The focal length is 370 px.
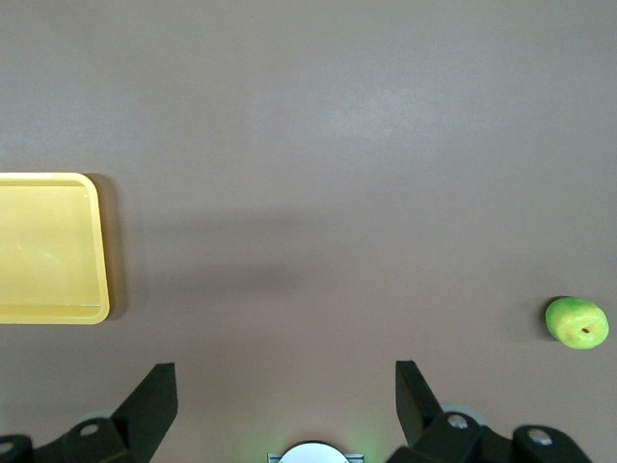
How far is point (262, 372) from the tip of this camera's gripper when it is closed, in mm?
570

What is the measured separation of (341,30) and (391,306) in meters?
0.458

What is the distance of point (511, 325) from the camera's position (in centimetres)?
65.4

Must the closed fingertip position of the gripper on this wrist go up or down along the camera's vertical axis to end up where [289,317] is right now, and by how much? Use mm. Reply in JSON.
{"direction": "down", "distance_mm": 92}

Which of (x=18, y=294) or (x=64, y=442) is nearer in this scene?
(x=64, y=442)

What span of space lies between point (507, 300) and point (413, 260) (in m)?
0.182

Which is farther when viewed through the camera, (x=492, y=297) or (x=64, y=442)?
(x=492, y=297)

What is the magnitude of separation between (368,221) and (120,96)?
45.5 cm

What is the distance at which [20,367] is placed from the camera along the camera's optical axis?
27.95 inches

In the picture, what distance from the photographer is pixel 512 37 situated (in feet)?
1.845

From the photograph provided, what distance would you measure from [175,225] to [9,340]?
407mm

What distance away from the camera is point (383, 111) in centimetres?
59.2

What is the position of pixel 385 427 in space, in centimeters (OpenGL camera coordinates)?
(14.1, -37.1, -70.5)

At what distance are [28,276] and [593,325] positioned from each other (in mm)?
964

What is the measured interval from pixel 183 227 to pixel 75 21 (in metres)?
0.362

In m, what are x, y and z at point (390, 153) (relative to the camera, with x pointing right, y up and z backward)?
(0.130, 0.128, -0.605)

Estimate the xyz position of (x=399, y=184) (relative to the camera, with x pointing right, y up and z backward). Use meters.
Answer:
(0.146, 0.079, -0.614)

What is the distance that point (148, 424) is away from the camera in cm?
12.4

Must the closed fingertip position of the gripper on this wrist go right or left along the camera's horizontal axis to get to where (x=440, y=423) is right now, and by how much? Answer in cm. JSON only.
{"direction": "right", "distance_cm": 4.7}

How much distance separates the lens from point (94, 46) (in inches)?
23.20

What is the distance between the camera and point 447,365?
67.4 cm

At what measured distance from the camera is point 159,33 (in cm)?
58.2

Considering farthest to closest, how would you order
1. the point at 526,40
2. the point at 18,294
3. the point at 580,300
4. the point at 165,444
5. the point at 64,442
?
the point at 165,444 > the point at 18,294 > the point at 580,300 > the point at 526,40 > the point at 64,442

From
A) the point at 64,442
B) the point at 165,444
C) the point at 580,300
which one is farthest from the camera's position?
the point at 165,444

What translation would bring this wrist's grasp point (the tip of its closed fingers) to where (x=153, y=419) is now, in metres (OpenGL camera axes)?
(-0.043, -0.004, 0.036)

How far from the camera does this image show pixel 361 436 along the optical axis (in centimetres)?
71.1

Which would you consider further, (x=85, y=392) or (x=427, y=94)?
(x=85, y=392)
